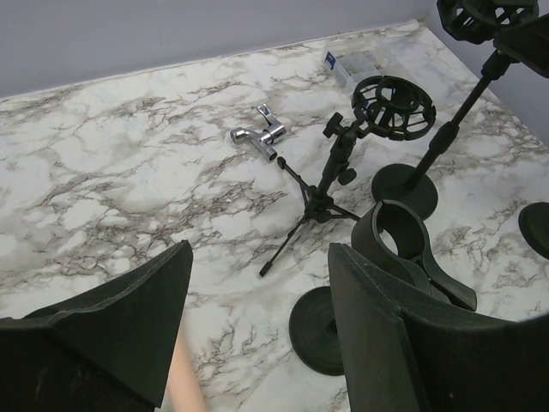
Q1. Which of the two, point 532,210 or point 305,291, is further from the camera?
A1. Point 532,210 is the farther one.

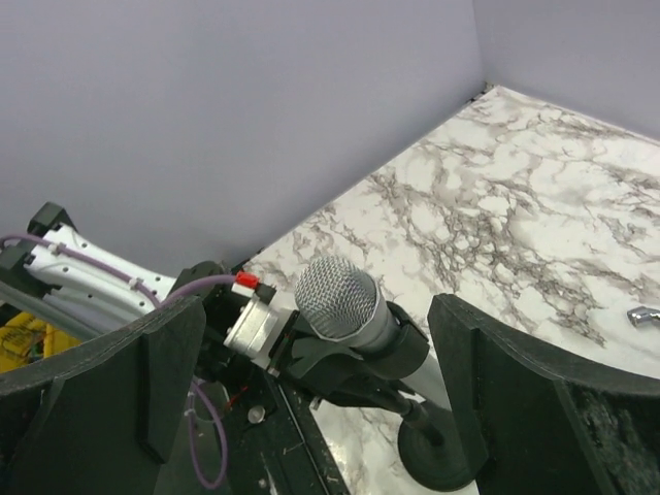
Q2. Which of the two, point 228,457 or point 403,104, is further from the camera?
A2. Point 403,104 is the farther one.

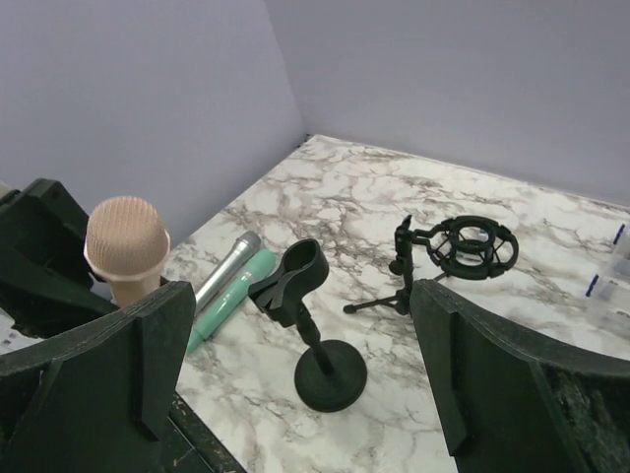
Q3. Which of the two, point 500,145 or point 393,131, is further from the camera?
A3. Point 393,131 is the farther one.

